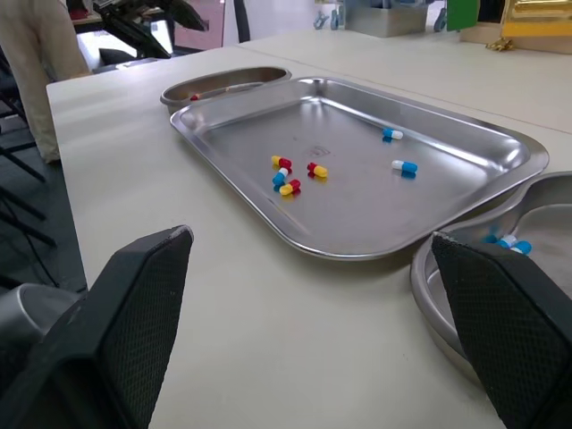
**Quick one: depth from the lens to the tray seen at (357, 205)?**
About 9.7 inches.

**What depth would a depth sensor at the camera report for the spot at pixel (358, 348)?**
About 6.1 inches.

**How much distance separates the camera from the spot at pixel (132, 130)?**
About 16.4 inches.

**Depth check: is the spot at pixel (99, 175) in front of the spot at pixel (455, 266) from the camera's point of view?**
No.

